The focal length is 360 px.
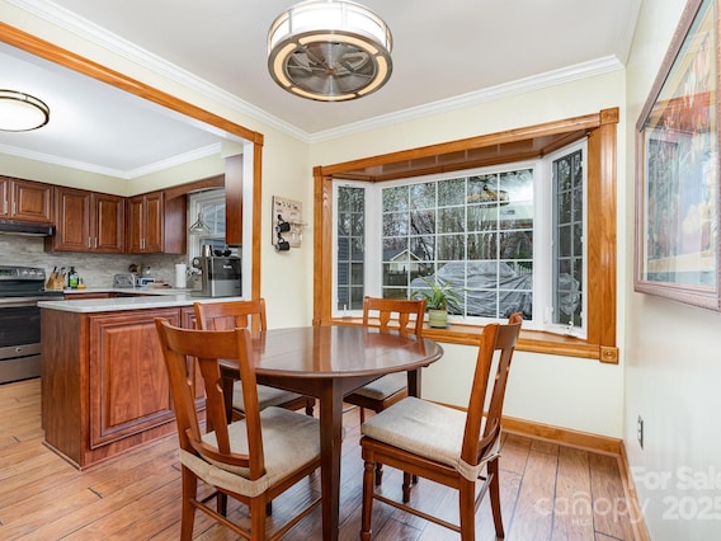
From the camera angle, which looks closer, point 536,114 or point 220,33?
point 220,33

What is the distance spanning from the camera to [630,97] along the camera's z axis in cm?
212

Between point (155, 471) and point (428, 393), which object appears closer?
point (155, 471)

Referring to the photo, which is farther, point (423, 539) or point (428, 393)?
point (428, 393)

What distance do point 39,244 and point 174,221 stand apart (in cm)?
163

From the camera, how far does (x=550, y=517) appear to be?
1.70 m

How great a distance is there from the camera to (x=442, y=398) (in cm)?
291

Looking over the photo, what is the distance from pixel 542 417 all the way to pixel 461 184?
1921mm

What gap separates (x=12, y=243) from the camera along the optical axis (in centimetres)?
412

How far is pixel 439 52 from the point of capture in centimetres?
226

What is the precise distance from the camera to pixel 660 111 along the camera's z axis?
130 cm

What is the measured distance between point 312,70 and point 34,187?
4246 mm

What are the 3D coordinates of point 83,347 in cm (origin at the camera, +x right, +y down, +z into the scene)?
(-160, 44, 204)

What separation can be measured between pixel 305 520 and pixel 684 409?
1.52 m

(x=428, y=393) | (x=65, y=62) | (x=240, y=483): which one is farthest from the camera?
(x=428, y=393)

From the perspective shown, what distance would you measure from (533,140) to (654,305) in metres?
1.51

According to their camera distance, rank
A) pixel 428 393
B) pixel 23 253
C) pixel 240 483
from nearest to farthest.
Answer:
pixel 240 483 < pixel 428 393 < pixel 23 253

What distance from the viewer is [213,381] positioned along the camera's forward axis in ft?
3.62

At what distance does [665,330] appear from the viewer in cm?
134

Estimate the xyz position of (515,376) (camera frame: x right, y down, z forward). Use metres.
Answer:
(1.10, 0.75, 2.58)

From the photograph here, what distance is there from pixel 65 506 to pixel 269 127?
9.43 feet

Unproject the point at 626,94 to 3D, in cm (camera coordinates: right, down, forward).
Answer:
(162, -107, 224)

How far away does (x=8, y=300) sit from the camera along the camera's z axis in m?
3.53
